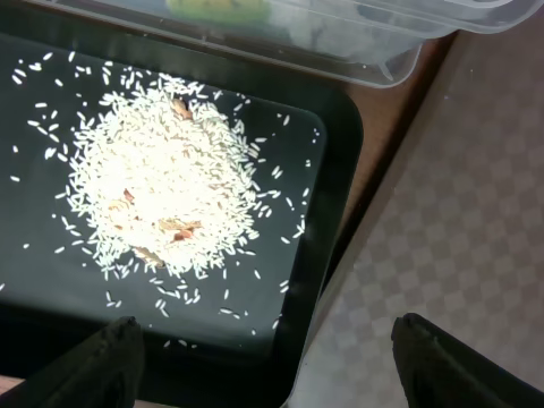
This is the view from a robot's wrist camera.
**Report the depth value at the spot at (381, 381). Use centimeters. Leave out the unit.**
25.0

**The spot at (515, 100) — depth? Use centimeters. Leave out the unit.**
22.5

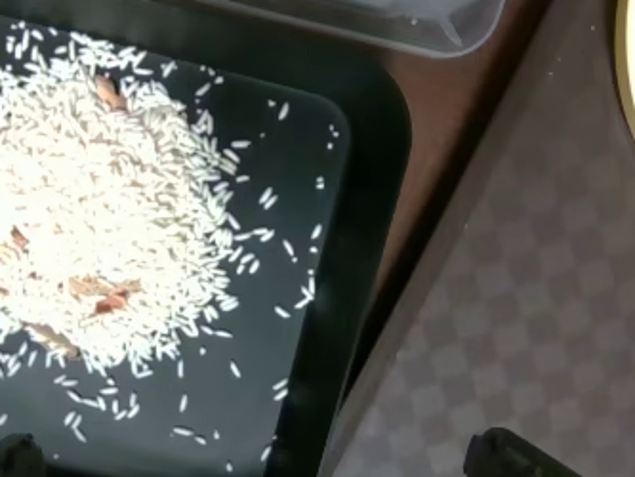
**Report the depth value at the spot at (561, 245). Use centimeters. Leave out the unit.**
24.3

**The spot at (359, 117) — depth? Use centimeters. Leave out the unit.**
22.1

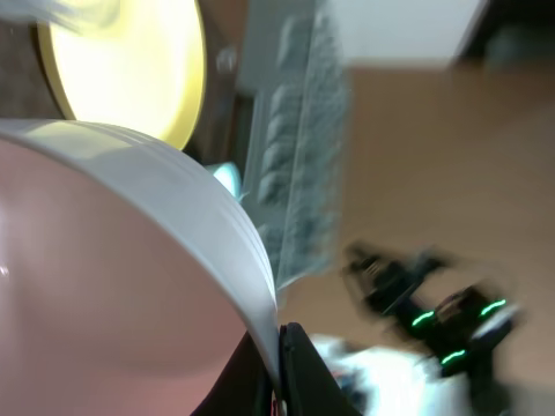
**Report the depth value at the spot at (213, 119). Use centimeters. Leave out the unit.**
45.9

**The spot at (495, 89) — depth? Use centimeters. Leave out the unit.**
98.9

